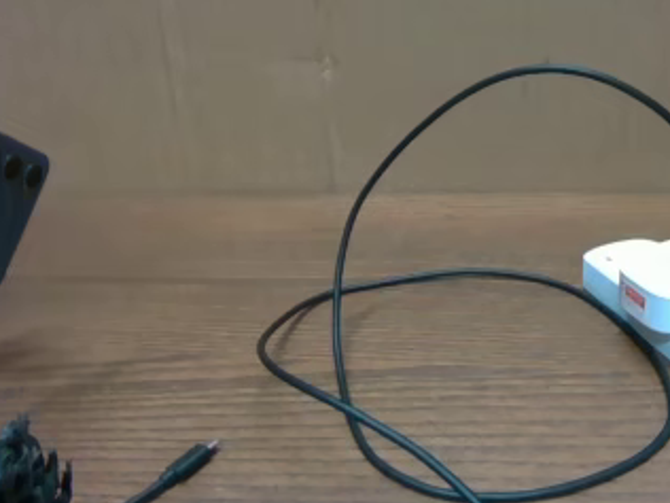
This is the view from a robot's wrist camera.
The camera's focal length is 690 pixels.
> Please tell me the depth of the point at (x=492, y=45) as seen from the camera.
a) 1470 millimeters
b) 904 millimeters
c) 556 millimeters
c) 556 millimeters
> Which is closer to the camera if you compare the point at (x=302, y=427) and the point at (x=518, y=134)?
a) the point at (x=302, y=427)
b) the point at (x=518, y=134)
a) the point at (x=302, y=427)
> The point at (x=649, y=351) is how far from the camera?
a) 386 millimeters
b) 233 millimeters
a) 386 millimeters
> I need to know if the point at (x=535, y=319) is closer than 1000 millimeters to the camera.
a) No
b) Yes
b) Yes
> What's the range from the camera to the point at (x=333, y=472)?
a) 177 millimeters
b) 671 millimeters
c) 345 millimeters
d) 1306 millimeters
c) 345 millimeters
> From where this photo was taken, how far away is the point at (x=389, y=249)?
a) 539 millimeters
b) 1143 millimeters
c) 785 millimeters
a) 539 millimeters
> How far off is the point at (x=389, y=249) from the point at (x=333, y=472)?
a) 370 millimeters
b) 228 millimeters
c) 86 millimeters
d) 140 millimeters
b) 228 millimeters
